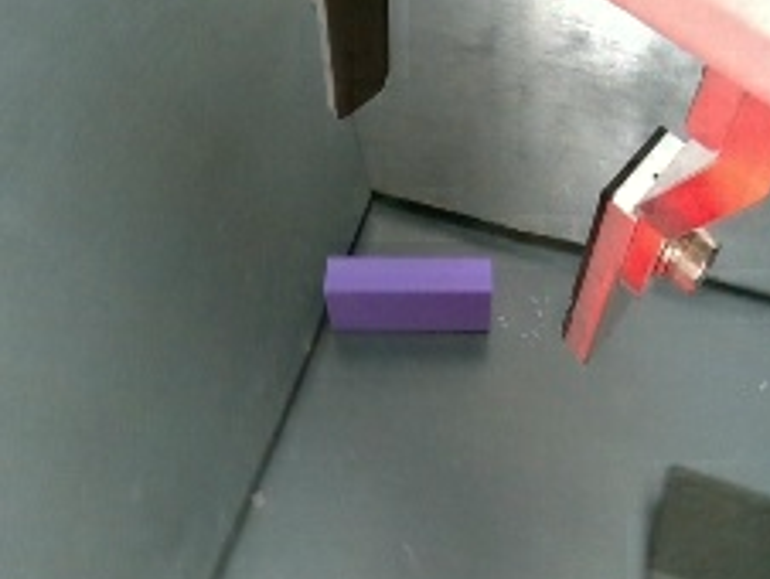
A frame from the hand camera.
(1) How long is the block at column 366, row 294 physically? Report lengths in cm.
Solution: 9.9 cm, roughly.
(2) Depth estimate for the block at column 366, row 294, please. Report lengths in cm.
Solution: I'd estimate 31.8 cm.
